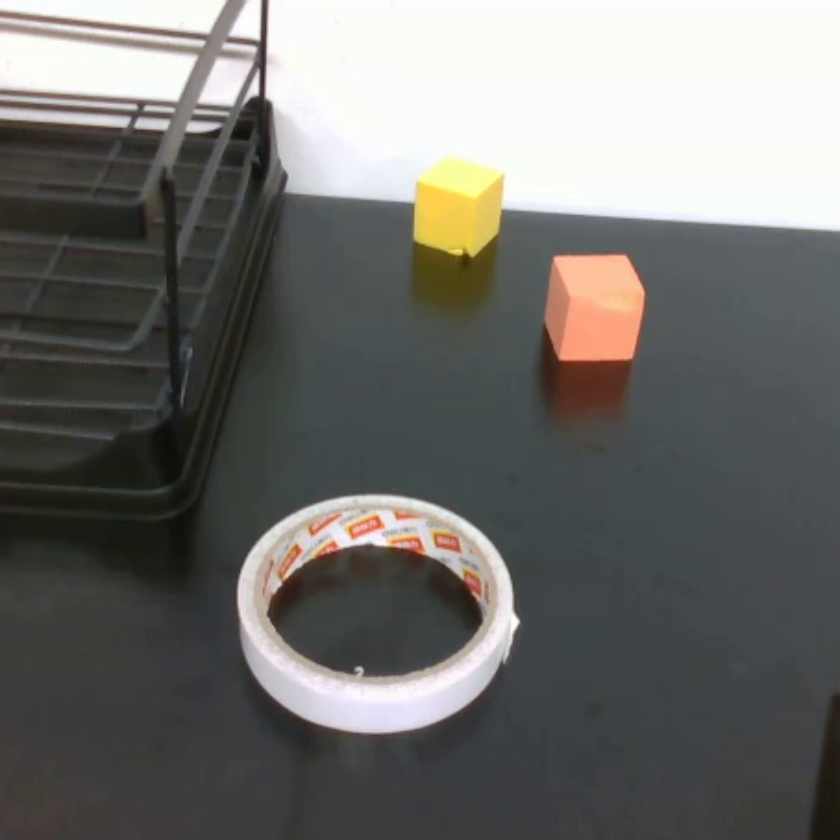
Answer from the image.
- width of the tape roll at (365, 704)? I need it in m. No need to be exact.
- 0.09 m
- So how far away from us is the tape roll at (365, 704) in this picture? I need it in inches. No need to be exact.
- 14 in
